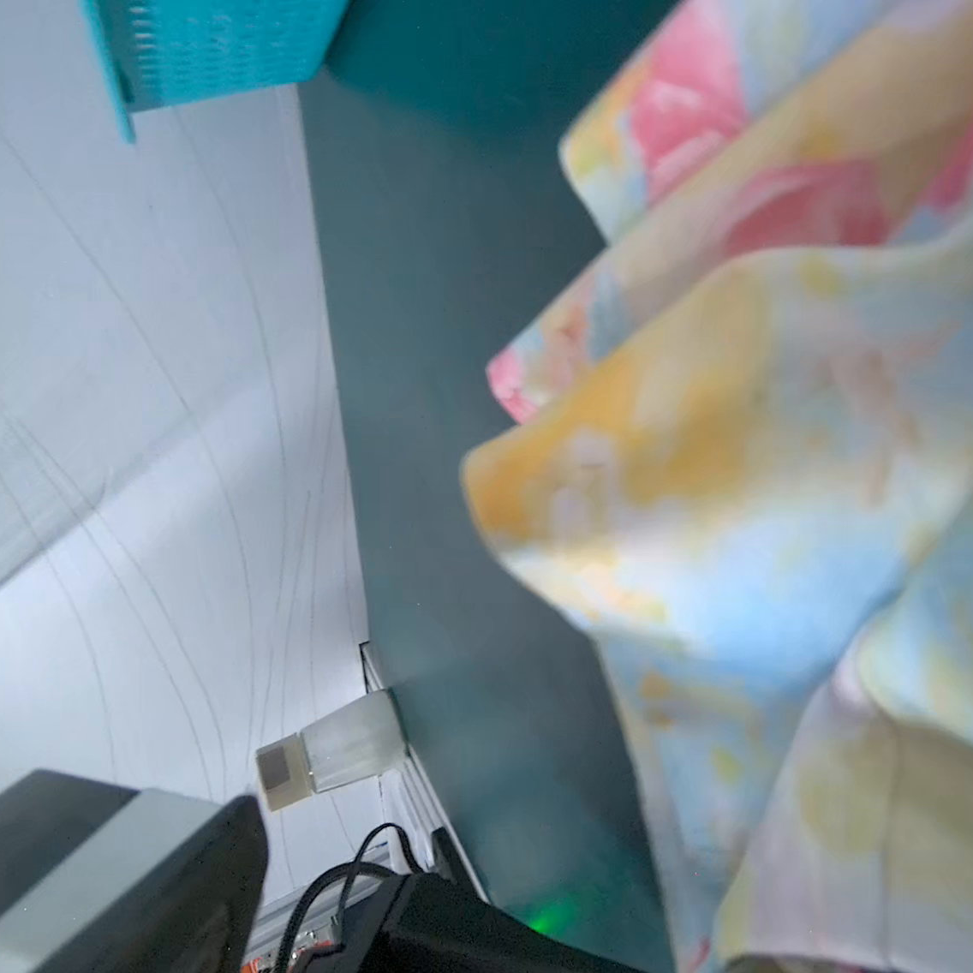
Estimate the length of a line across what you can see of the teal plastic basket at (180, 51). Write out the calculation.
Real size ≈ 11.0 cm
Opposite edges: (104, 71), (317, 71)
Apparent size = 317 − 104 = 213 px
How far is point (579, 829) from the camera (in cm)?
23.6
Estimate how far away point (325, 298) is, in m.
0.449
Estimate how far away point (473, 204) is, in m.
0.209
